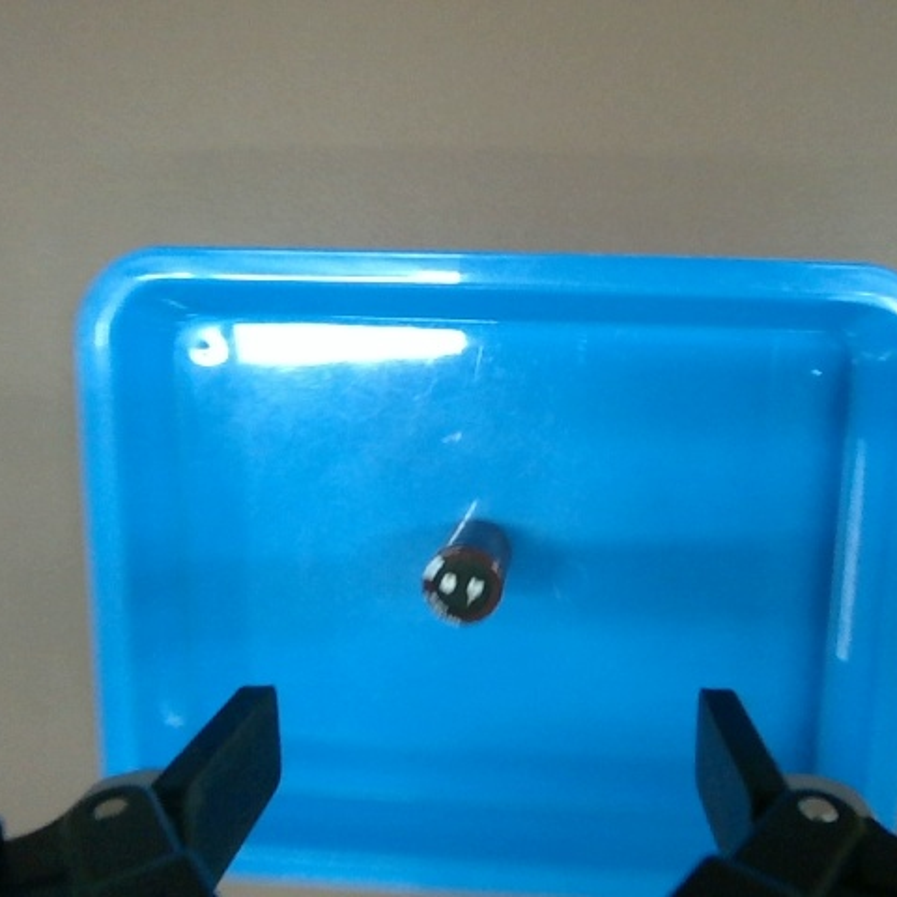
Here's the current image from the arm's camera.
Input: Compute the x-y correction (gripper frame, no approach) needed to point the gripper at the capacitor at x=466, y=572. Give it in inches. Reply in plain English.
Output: 0.6 inches to the left and 0.4 inches up, then it's aligned.
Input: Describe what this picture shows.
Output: A small dark cylindrical component with two metal terminals sits in a shiny blue tray on a plain brownish surface, with two black gripper fingers at the bottom of the view.
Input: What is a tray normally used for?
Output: It is used for holding or carrying items.
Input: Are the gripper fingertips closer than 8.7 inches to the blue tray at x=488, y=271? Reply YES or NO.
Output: YES
